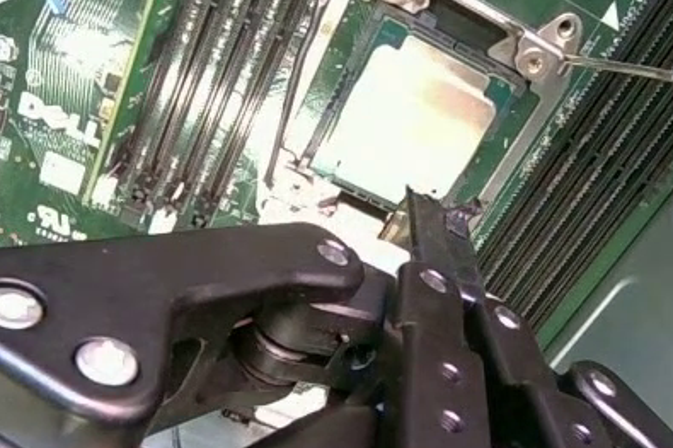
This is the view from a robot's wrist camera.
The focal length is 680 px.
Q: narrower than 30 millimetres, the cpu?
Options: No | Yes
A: No
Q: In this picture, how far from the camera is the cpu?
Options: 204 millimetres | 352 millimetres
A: 204 millimetres
